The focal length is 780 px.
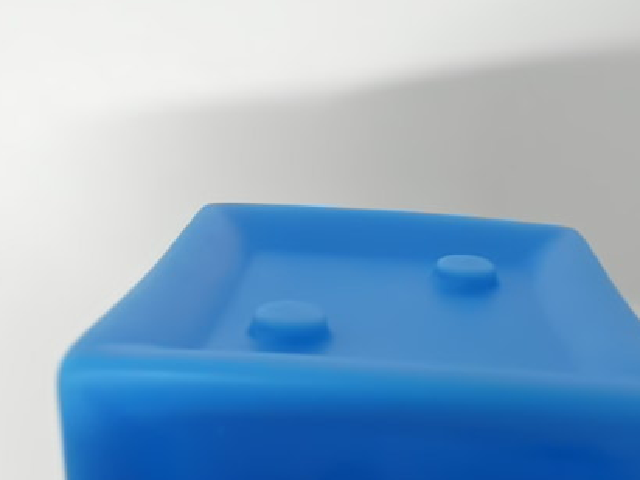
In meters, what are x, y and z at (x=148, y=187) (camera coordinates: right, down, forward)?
(-0.041, -0.013, 0.194)

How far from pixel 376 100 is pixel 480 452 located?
12.5 centimetres

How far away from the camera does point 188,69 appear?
185 millimetres

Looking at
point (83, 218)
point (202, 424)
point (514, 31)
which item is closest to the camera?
point (202, 424)

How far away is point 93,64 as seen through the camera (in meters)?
0.186

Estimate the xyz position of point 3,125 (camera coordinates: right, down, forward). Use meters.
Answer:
(-0.074, -0.027, 0.192)

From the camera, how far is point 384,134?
0.606ft

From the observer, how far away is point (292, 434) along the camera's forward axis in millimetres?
69

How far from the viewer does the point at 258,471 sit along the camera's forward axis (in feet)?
0.231

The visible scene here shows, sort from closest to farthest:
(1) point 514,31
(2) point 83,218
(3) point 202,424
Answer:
(3) point 202,424 → (1) point 514,31 → (2) point 83,218

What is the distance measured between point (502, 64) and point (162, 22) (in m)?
0.078

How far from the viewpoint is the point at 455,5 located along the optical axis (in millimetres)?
175

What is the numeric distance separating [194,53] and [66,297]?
70 millimetres

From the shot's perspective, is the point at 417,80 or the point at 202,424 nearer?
the point at 202,424

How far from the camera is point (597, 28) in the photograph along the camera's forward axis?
17.3 centimetres

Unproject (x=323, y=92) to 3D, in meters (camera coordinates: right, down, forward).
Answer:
(0.001, -0.034, 0.183)

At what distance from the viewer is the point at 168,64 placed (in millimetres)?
185

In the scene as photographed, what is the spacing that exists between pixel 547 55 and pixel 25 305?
0.464ft

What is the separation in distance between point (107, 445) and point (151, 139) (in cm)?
12.8

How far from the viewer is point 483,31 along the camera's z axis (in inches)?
6.93

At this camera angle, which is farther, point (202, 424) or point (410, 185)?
point (410, 185)

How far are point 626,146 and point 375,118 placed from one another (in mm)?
60

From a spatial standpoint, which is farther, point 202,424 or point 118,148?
point 118,148
